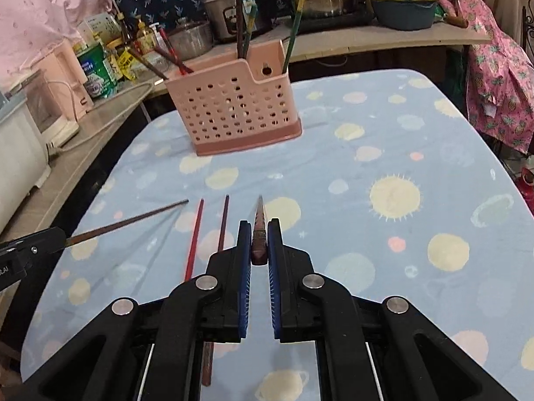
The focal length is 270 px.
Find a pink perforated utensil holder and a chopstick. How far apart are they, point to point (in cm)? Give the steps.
Pink perforated utensil holder: at (233, 104), depth: about 39.6 cm
Chopstick: at (209, 363), depth: about 19.1 cm
Difference in the image plane: about 26.6 cm
Depth difference = 39.6 - 19.1 = 20.5 cm
Distance = sqrt(difference in the image plane^2 + depth difference^2) = sqrt(26.6^2 + 20.5^2) = 33.6 cm
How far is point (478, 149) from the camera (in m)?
0.289
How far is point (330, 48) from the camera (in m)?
0.649
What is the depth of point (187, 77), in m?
0.370
